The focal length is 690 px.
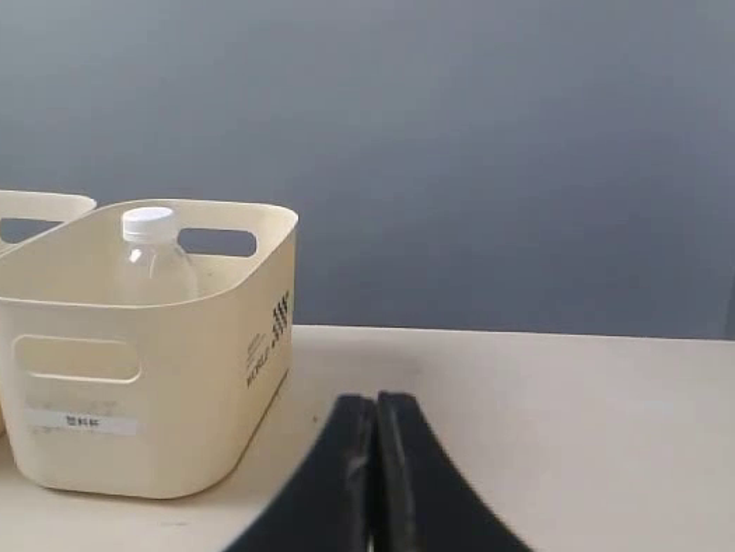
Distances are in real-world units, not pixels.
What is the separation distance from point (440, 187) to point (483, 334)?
0.278m

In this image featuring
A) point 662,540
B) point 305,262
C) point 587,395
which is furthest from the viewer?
point 305,262

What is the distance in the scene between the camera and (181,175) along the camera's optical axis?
93.9 cm

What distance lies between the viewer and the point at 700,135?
2.895 feet

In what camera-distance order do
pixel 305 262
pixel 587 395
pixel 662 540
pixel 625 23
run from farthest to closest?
pixel 305 262 → pixel 625 23 → pixel 587 395 → pixel 662 540

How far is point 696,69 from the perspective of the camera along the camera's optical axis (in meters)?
0.854

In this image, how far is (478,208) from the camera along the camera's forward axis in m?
0.925

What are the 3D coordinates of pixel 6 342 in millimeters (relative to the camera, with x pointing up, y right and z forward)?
(-39, -214, 418)

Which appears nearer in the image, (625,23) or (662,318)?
(625,23)

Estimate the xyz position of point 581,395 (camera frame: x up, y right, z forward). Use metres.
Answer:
(-0.102, 0.182, 0.588)

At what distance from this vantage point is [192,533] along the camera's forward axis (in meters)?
0.431

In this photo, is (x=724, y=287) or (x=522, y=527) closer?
(x=522, y=527)

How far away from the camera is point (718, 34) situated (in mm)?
838

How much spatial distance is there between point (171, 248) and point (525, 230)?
1.763 ft

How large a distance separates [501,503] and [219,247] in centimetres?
60.0

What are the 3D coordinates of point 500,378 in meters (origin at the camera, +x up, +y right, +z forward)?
(-0.091, 0.118, 0.614)

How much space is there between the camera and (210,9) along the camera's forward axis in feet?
2.808

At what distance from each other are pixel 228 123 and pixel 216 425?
0.550m

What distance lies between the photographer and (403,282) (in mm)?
970

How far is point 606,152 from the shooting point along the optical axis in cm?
89.2

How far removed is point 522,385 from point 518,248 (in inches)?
14.62

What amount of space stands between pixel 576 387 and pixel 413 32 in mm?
485
